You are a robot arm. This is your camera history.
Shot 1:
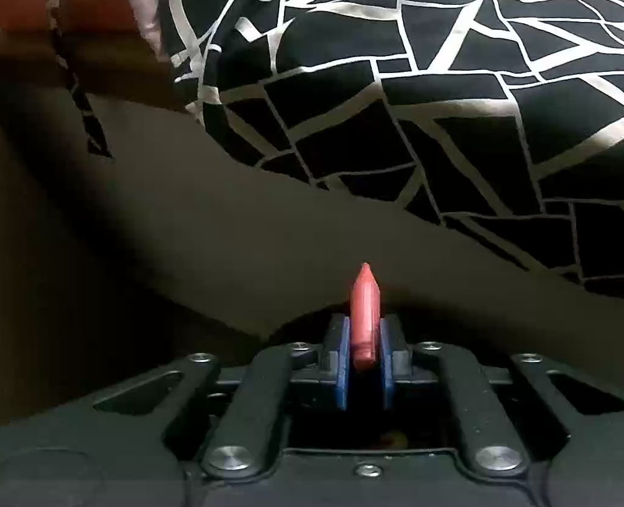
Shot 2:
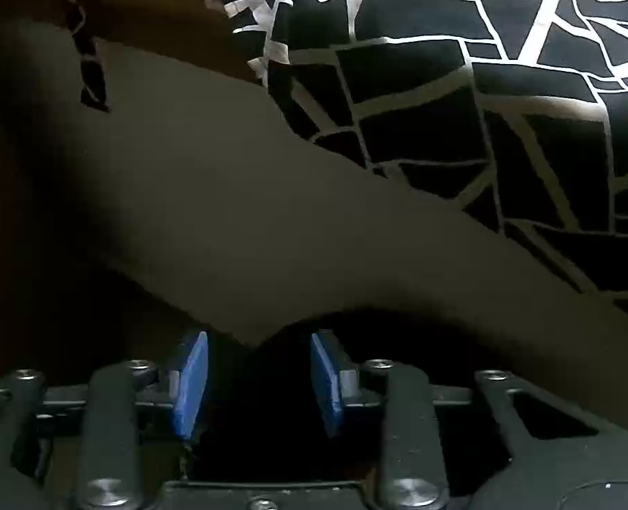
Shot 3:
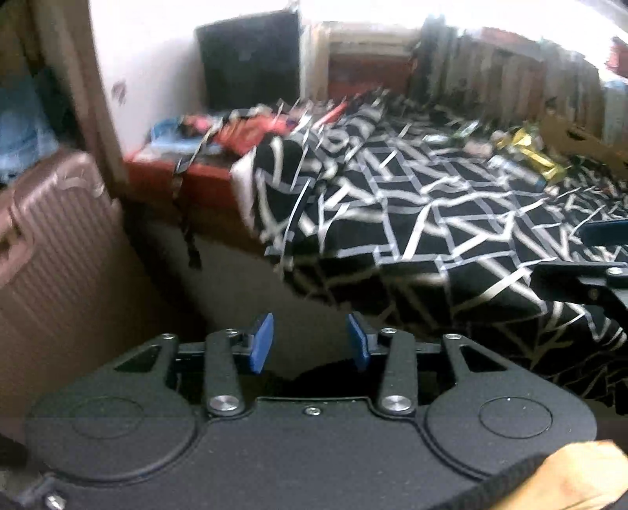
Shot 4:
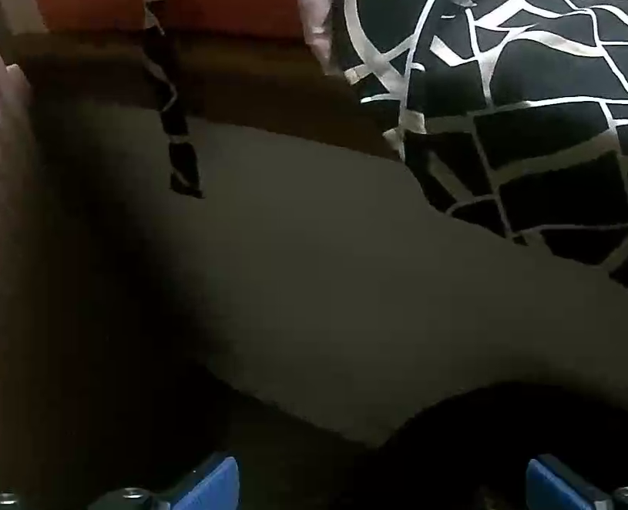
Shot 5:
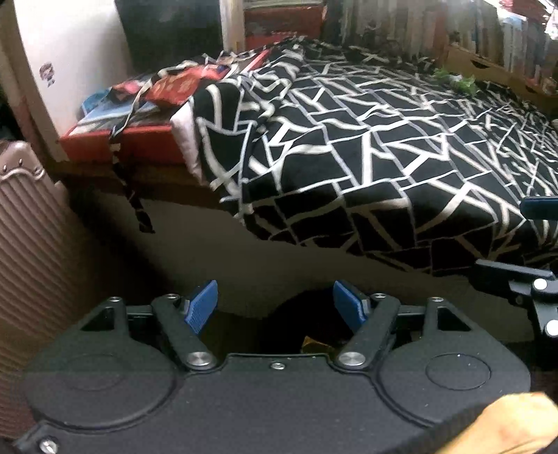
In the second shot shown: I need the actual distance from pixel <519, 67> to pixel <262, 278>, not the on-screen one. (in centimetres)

Around 41.2 cm.

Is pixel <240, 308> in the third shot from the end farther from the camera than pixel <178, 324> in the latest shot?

Yes.

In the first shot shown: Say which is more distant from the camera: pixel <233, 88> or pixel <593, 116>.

Pixel <233, 88>.

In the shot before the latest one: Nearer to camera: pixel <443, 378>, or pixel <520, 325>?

Pixel <520, 325>.

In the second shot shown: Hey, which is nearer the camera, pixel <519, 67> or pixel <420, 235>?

Pixel <519, 67>.

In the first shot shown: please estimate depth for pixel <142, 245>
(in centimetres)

Around 65.5 cm.

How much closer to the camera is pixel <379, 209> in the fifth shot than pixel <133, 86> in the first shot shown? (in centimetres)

8.0 cm.

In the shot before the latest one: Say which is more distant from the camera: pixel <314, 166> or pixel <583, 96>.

Pixel <314, 166>.

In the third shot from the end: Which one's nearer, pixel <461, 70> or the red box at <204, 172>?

The red box at <204, 172>.

